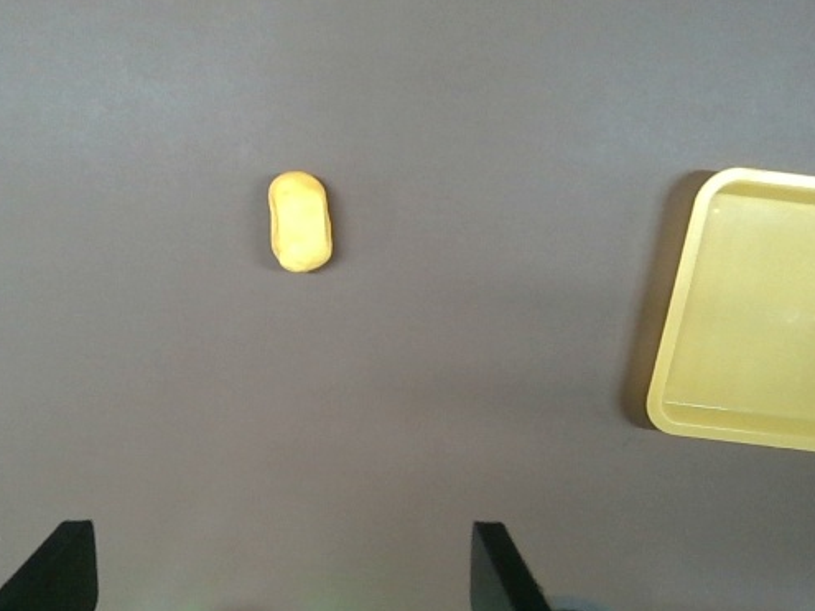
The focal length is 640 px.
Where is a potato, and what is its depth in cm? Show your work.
Location: (302, 223)
Opposite edges: (297, 171), (303, 273)
Span in the image = √((303 − 297)² + (273 − 171)²) = 102 px
Physical span ≈ 9.4 cm
Distance = focal length × physical span / span in the image = 640 × 9.4 / 102 = 59.0 cm
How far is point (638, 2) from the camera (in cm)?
57.0
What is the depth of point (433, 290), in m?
0.637
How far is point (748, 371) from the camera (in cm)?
64.1
